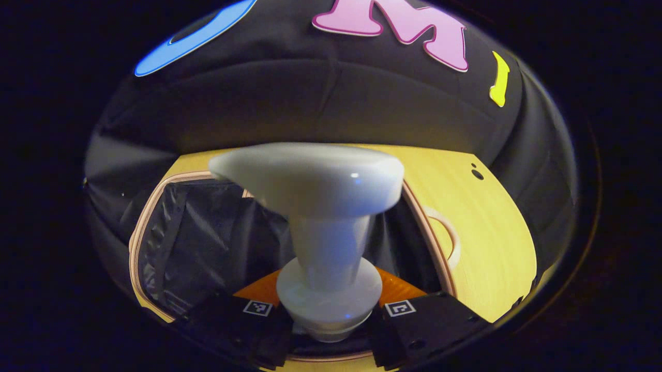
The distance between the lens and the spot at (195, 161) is 35.8 centimetres.
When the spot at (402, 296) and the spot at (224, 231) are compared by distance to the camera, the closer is the spot at (402, 296).
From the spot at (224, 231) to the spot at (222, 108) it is 26.8 centimetres.
